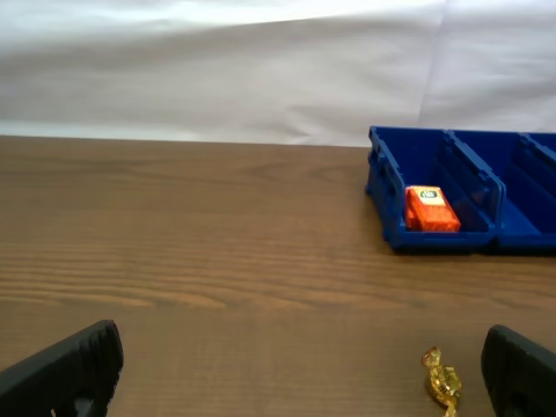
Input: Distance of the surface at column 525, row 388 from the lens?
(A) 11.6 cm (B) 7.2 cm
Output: B
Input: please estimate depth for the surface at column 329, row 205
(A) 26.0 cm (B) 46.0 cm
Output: B
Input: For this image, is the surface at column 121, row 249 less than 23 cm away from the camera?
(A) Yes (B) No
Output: B
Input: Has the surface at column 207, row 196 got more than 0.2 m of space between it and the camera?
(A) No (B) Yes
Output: B
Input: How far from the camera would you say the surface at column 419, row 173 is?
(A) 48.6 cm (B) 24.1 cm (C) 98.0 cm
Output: A
